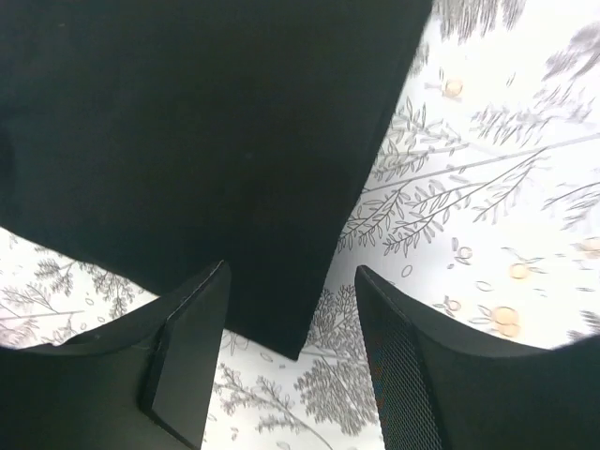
(1) I need to know which is nearer the camera, point <377, 281> or point <118, 311>.
Solution: Point <377, 281>
(2) Please tell me the depth of point <577, 197> as seen from the camera.
Solution: 17 cm
(3) In terms of depth, which comes first from the camera: point <313, 294> or point <502, 216>?
Solution: Point <502, 216>
